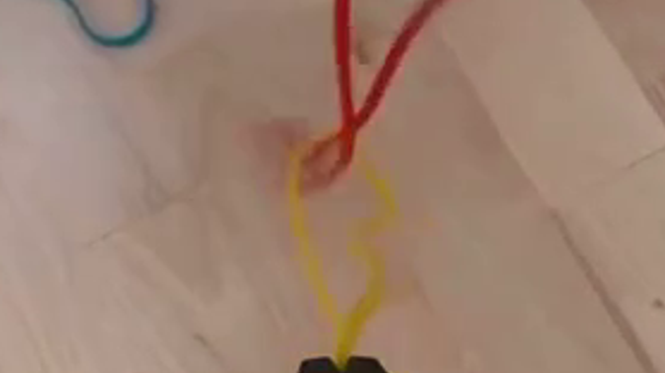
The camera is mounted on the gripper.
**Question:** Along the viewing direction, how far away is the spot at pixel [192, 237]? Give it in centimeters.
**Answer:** 25.1 cm

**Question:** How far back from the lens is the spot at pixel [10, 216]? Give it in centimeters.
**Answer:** 25.3 cm

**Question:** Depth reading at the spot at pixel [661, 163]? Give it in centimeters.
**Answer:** 25.6 cm

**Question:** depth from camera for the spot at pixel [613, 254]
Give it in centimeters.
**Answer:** 25.0 cm

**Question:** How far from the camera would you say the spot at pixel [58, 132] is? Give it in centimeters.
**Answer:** 25.9 cm

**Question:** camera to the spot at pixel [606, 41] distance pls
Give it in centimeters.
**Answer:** 26.6 cm

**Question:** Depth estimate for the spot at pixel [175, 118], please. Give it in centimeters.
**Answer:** 26.0 cm

